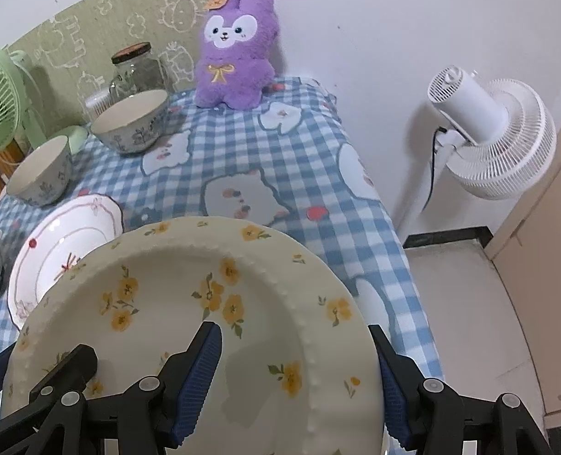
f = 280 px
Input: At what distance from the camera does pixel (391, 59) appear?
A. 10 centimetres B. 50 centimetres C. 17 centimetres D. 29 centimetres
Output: B. 50 centimetres
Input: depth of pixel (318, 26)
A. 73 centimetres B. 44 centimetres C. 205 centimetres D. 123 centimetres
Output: B. 44 centimetres
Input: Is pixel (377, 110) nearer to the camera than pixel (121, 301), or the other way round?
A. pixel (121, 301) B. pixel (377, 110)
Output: A. pixel (121, 301)
